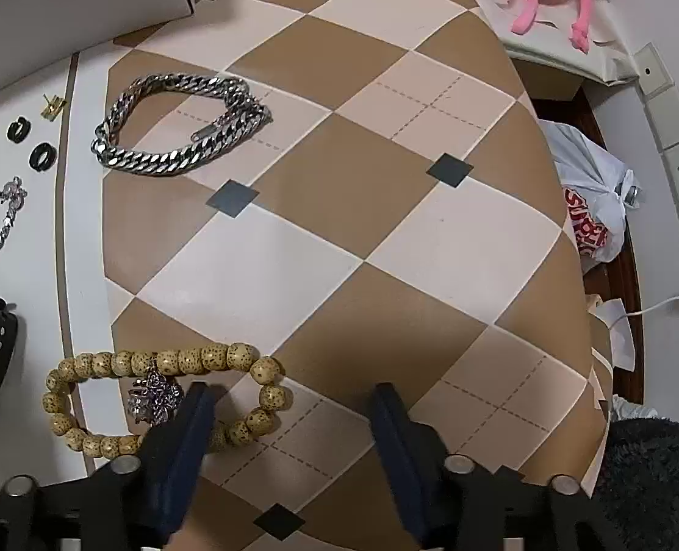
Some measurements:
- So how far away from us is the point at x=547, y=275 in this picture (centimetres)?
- Depth: 12.8 centimetres.
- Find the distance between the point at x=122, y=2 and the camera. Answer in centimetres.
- Depth: 11.5 centimetres.
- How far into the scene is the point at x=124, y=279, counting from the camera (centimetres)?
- I'd say 12.3 centimetres.
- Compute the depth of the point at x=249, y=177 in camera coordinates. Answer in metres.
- The point at x=249, y=177 sits about 0.132 metres away.
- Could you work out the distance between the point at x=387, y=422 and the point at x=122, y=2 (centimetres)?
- My estimate is 19.8 centimetres.
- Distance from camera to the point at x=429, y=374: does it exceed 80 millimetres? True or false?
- true
